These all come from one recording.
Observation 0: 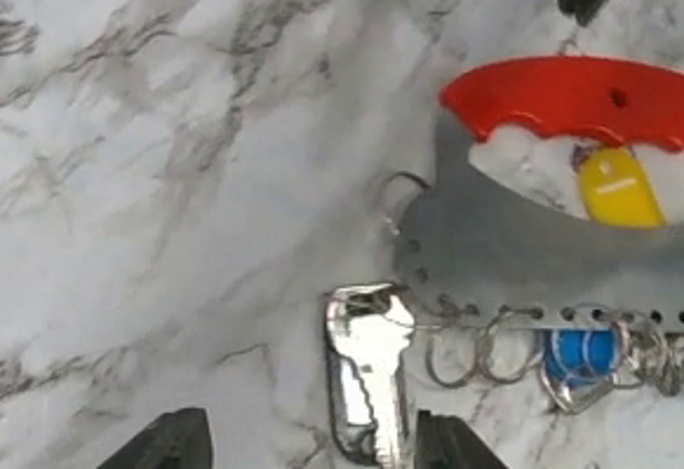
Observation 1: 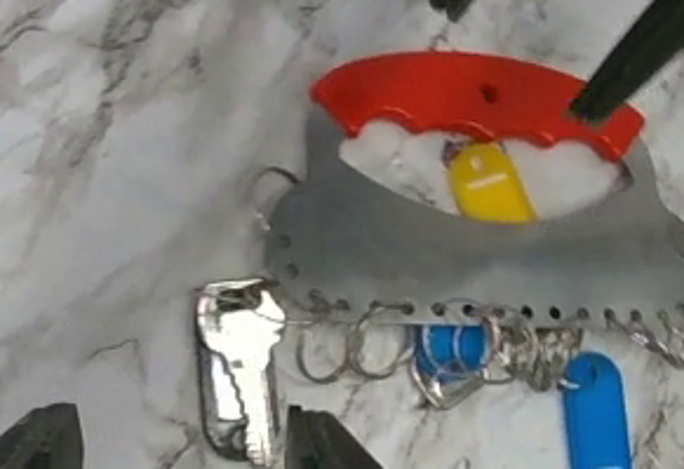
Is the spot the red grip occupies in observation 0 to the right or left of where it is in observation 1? right
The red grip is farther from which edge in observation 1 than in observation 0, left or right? right
